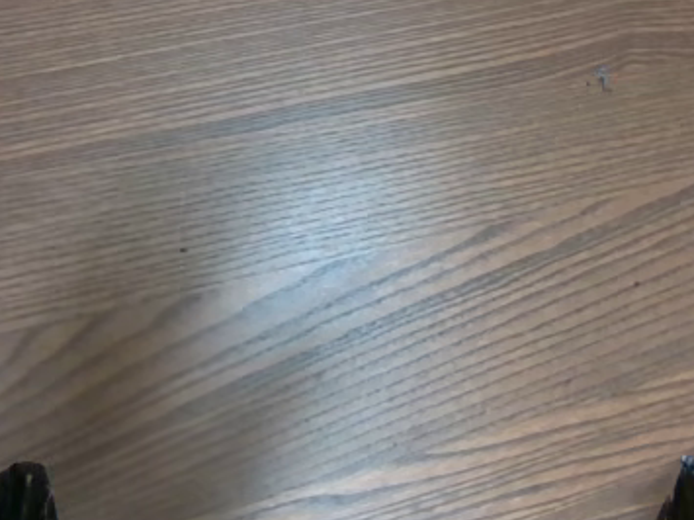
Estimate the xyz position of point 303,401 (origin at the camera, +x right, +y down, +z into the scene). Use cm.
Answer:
(-2.4, 7.9, 35.4)

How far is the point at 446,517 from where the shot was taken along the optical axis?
0.362 metres

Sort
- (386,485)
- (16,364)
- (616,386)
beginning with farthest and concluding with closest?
1. (616,386)
2. (386,485)
3. (16,364)

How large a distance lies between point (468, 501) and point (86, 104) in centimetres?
30.8

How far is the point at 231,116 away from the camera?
14.18 inches

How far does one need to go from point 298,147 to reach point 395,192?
62mm

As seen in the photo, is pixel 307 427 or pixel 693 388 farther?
pixel 693 388

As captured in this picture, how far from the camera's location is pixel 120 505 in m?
0.334

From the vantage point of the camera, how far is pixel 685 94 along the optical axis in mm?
410

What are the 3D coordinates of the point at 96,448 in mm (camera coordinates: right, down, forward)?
(-131, 99, 335)

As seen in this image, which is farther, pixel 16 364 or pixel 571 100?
pixel 571 100

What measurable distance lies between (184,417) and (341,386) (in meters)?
0.086

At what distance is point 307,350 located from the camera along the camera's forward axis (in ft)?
1.170

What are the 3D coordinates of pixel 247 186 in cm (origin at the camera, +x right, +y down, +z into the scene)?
(-5.5, -4.1, 35.8)

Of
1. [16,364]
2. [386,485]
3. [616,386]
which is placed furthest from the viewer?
[616,386]

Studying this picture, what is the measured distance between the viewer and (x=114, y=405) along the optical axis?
1.109ft

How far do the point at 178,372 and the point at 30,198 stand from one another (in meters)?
0.120

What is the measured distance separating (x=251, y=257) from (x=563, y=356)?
0.645 feet

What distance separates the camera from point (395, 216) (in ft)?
1.217

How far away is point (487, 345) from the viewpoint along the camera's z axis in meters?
0.374

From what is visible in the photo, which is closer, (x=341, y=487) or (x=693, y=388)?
(x=341, y=487)

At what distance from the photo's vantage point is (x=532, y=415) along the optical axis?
37.5cm

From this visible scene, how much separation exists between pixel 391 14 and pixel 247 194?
0.139 meters
